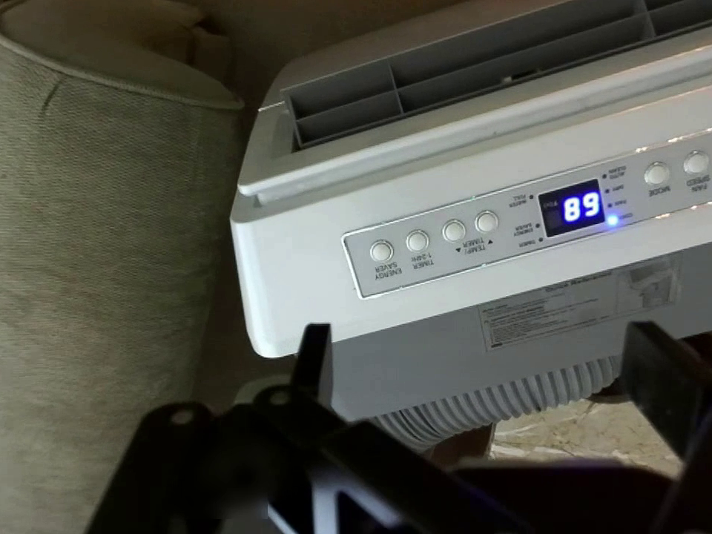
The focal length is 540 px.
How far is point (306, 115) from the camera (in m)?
0.427
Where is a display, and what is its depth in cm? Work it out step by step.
Pixel: (571, 205)
Edges: (542, 216), (602, 199)
Apparent size = sqrt((602 - 542)^2 + (216 - 199)^2) = 62 px
Physical size: about 4.1 cm
Distance from the camera = focal length * physical size / apparent size = 540 * 4.1 / 62 = 35.7 cm
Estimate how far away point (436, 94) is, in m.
0.410
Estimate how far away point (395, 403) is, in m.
0.465
